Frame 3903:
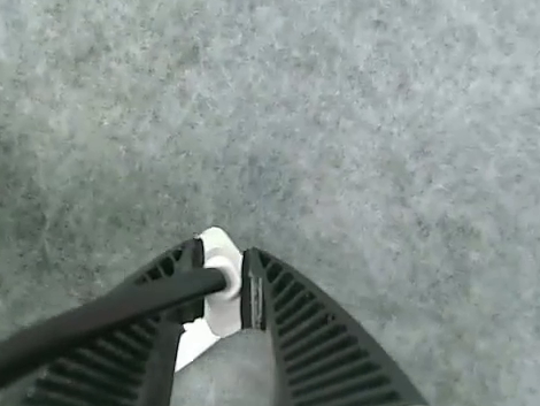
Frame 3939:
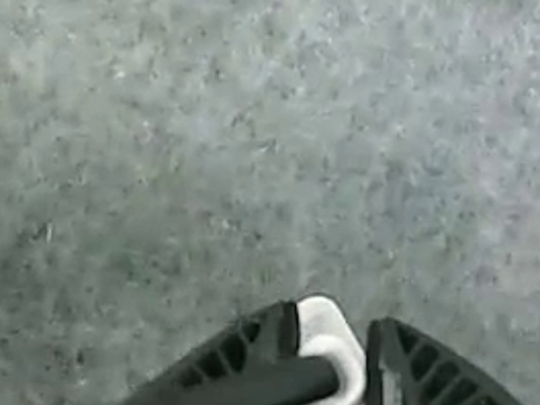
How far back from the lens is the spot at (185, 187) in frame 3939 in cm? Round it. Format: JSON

{"answer_cm": 19}

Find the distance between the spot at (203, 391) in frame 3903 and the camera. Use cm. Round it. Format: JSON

{"answer_cm": 18}

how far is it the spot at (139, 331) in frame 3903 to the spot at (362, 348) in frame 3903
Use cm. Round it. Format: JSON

{"answer_cm": 4}

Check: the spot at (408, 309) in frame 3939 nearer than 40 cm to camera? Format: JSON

{"answer": true}

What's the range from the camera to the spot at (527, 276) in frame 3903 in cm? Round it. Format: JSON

{"answer_cm": 22}

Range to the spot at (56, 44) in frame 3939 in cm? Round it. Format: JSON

{"answer_cm": 19}

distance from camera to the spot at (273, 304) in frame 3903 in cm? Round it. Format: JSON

{"answer_cm": 11}

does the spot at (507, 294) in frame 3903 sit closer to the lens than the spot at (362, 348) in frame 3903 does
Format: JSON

{"answer": false}

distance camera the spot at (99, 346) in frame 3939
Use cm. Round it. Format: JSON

{"answer_cm": 18}

